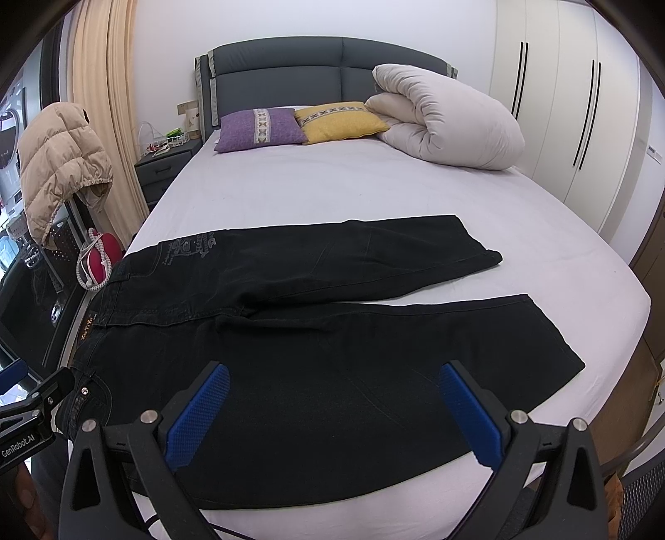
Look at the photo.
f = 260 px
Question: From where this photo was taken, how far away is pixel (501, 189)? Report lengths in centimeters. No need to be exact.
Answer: About 80 cm.

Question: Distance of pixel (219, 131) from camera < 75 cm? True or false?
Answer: False.

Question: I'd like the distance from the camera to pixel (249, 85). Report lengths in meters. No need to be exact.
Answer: Somewhere near 1.30 m.

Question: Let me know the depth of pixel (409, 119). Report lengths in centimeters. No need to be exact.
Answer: The depth is 96 cm.

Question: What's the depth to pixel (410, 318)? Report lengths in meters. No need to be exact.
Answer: About 0.34 m.

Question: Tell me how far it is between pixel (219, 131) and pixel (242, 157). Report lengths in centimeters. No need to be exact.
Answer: Close to 79 cm.

